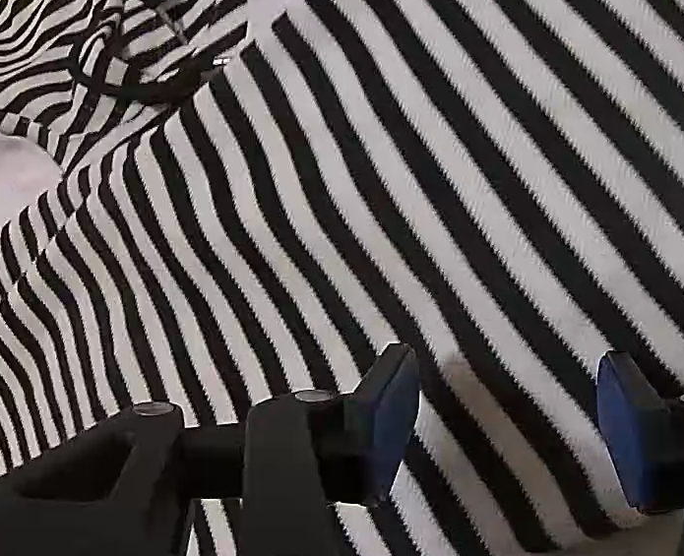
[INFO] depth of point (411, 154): 0.21 m
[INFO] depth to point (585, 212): 0.18 m
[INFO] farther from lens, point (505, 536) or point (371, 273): point (371, 273)
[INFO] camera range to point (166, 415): 0.10 m
